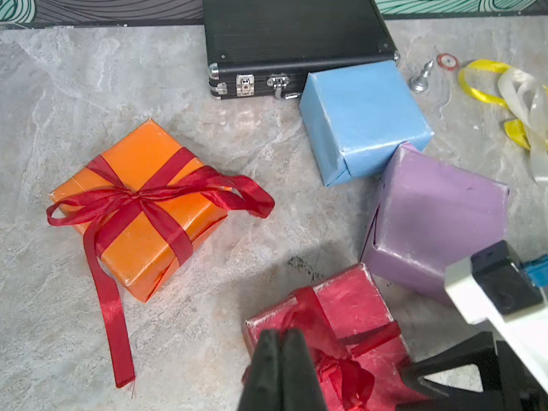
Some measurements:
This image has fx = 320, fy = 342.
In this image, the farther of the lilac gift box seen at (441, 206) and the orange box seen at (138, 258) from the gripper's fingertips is the lilac gift box.
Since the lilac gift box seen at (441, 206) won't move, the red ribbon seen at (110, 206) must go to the right in the image to meet it.
